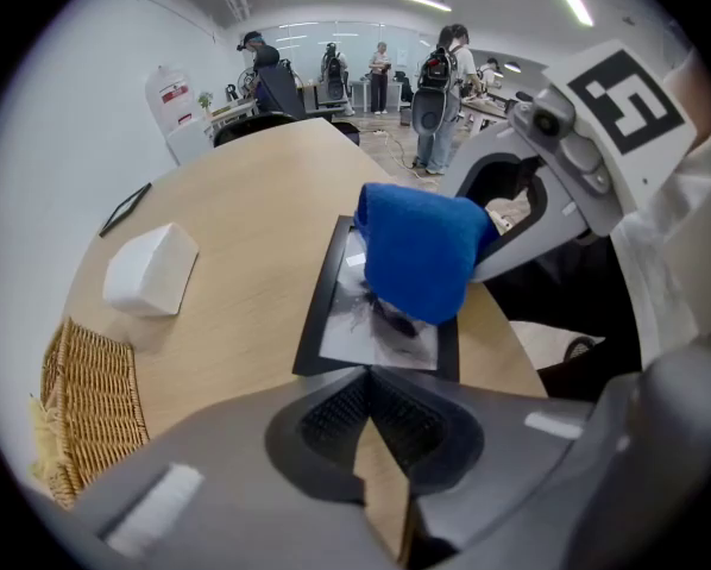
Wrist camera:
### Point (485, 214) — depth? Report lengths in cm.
It's roughly 9.9 cm from the lens.

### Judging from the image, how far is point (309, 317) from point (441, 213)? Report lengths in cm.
roughly 11.0 cm

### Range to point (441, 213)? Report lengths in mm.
Point (441, 213) sits about 84 mm away.

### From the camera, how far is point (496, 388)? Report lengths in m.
Roughly 0.103 m from the viewpoint.

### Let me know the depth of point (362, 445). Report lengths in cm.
Point (362, 445) sits about 9.4 cm away.

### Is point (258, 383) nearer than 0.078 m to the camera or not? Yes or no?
no

